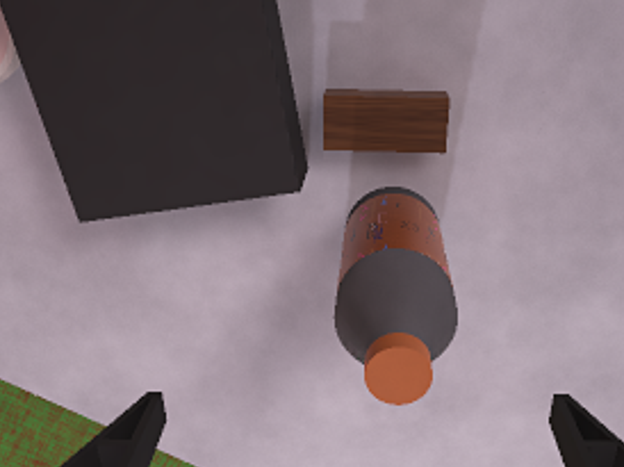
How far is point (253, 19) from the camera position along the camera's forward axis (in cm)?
37.6

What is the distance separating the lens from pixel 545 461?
51.4 cm

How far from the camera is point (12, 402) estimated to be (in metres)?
1.445

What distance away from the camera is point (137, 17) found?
0.381 m

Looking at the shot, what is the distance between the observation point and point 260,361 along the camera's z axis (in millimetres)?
505

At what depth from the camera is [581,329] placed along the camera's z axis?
472mm

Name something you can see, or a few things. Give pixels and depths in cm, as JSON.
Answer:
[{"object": "bottle", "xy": [395, 292], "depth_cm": 32.1}, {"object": "box", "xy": [140, 3], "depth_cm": 37.9}, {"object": "block", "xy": [386, 121], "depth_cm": 41.5}]

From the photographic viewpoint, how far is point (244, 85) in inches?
15.24
